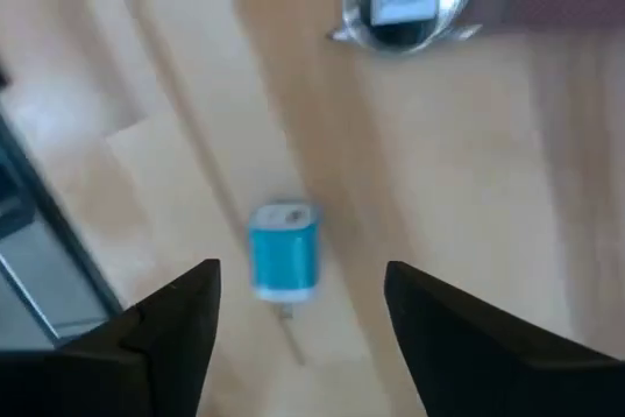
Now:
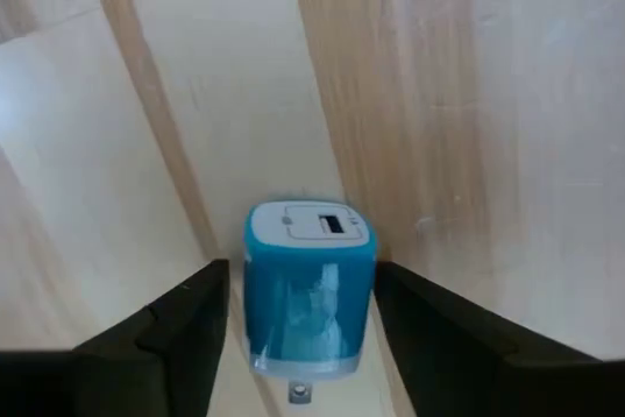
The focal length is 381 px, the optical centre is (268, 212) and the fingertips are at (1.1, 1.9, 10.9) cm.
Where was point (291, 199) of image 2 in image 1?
[278, 202]
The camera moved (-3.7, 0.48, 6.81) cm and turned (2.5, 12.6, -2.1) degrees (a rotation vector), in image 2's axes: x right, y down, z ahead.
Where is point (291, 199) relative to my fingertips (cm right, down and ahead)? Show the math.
In image 1: (278, 202)
Lens distortion: small
Without the rotation = (278, 202) rotated by (-2.5, -12.6, 2.1) degrees = (193, 217)
Disparity in x = 193 - 291 = -98 px
Pixels from centre = 193 - 268 = -75 px
Depth = (focal length * move right - pixels from centre * move ahead) / disparity = (381 * (-3.7) - (-75) * 6.81) / (-98) = (-1409.7 - (-510.75)) / (-98) = -898.95 / (-98) = 9.2 cm
Right of the camera = (x - centre x) * depth / focal length = (291 - 268) * 9.2 / 381 = 0.6 cm
Down from the camera = (y - centre y) * depth / focal length = (199 - 212) * 9.2 / 381 = -0.3 cm
From the fingertips = (right, down, depth) - fingertips = (0.6, -0.3, 9.2) - (1.1, 1.9, 10.9) = (-0.5, -2.2, -1.7) cm
If I closed now, would that point be between the fingertips? no
